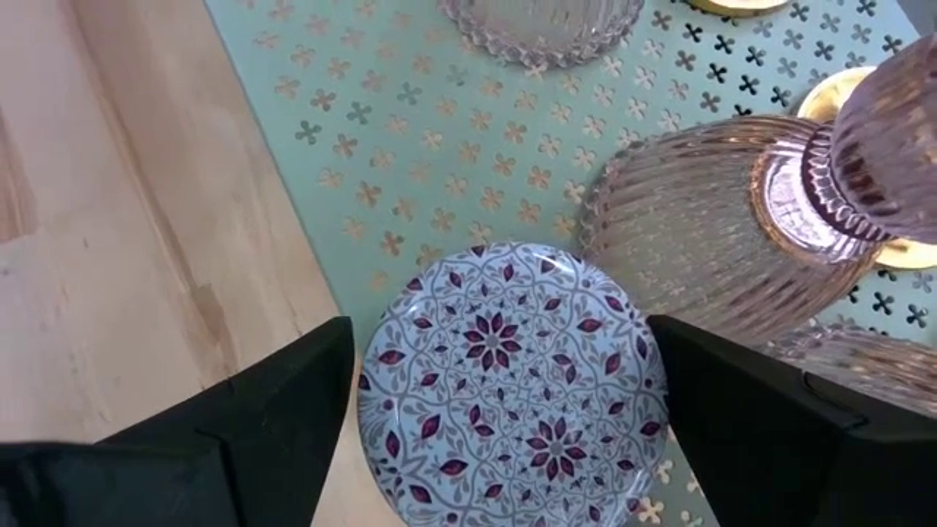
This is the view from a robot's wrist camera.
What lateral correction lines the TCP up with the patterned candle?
left: 0.3 centimeters
